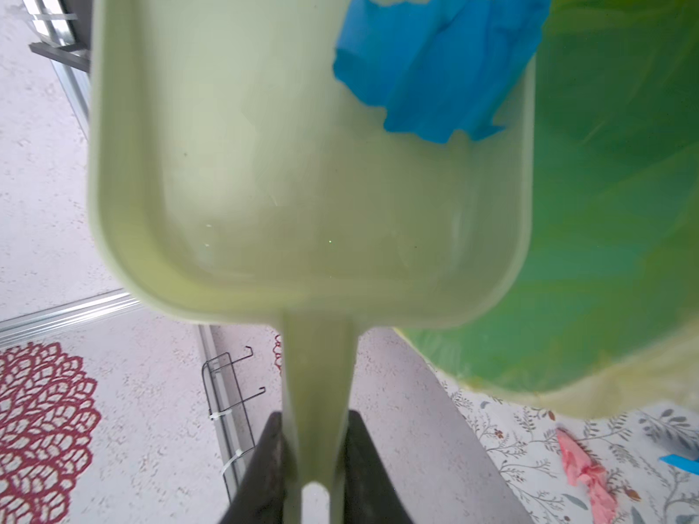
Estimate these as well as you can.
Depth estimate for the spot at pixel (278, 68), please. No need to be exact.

Approximately 8 cm

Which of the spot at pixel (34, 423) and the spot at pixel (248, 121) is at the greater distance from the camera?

The spot at pixel (34, 423)

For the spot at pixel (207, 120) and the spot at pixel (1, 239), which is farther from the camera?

The spot at pixel (1, 239)

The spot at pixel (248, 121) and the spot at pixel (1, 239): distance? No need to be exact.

Approximately 58 cm

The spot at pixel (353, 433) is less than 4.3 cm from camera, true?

Nope

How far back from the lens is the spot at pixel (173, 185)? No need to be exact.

Approximately 8 cm

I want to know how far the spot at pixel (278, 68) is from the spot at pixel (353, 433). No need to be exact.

Approximately 10 cm

